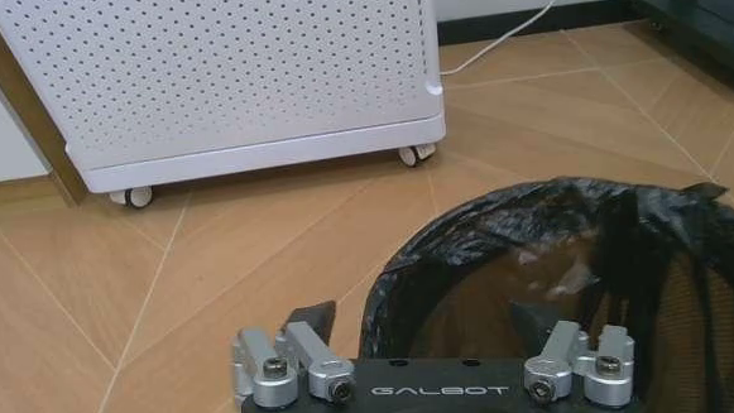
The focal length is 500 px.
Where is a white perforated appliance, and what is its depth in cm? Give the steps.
Location: (198, 33)
Edges: (12, 47), (436, 47)
Apparent span = 436 - 12 = 424 px
Physical span ~ 54.5 cm
Depth = focal length * physical span / apparent span = 500 * 54.5 / 424 = 64.3 cm
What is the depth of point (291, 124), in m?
0.723
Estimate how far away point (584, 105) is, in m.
0.924
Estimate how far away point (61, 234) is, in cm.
78.8
